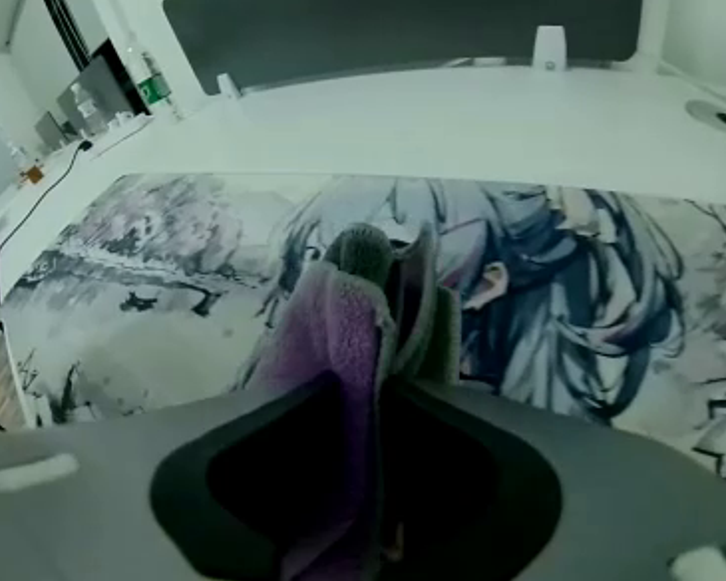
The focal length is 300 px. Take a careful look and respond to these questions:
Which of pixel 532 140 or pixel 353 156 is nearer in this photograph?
pixel 532 140

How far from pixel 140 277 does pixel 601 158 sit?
1.280 ft

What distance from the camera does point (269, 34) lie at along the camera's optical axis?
1.241 ft

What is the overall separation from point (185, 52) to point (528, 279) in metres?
0.75

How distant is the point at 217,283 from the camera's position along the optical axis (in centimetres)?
20.0

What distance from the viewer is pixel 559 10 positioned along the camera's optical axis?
0.22m

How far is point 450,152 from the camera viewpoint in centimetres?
22.3

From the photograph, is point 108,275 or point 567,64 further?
point 567,64

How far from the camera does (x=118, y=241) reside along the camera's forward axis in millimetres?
281

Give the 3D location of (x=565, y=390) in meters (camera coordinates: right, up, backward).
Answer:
(0.083, -0.045, -0.112)

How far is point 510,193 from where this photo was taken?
0.18m

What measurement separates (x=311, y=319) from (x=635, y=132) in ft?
0.99

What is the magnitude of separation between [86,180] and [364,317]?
0.79m

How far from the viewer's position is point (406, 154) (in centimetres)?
23.6

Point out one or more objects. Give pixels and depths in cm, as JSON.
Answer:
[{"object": "purple cloth", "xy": [319, 361], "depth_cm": 11.1}]

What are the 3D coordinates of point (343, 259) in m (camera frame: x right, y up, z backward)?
(-0.008, 0.012, -0.118)

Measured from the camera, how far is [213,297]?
0.19 meters

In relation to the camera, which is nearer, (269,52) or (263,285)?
(263,285)
